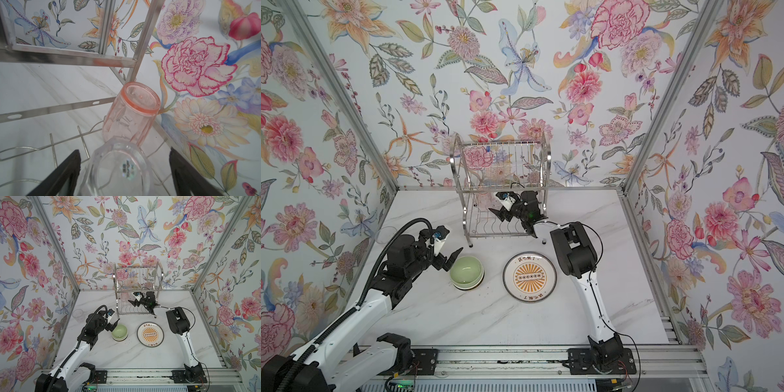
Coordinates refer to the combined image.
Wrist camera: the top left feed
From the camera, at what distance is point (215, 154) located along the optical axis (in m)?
0.252

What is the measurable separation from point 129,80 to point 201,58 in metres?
0.180

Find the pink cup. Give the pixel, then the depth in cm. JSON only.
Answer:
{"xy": [129, 115], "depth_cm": 13.5}

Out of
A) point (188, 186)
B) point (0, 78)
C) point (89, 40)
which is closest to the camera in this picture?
point (188, 186)

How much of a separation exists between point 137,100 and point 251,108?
21.4 cm

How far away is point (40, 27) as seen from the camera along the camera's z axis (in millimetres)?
416

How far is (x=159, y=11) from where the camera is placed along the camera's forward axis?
0.480 feet

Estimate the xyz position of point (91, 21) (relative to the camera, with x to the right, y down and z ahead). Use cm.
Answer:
(-18.7, -33.9, 49.4)

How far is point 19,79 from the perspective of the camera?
0.256m

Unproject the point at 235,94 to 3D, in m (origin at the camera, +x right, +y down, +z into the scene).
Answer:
(0.198, -0.007, 0.220)

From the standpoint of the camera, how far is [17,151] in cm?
16.1

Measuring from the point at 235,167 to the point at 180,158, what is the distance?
23.9 cm

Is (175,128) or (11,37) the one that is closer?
(11,37)

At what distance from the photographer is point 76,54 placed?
0.398ft

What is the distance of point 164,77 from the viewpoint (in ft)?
1.084

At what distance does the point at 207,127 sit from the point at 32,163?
333 millimetres

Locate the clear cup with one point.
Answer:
(117, 171)

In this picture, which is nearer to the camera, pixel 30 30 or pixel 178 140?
pixel 178 140

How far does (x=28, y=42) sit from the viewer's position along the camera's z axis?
1.380 feet
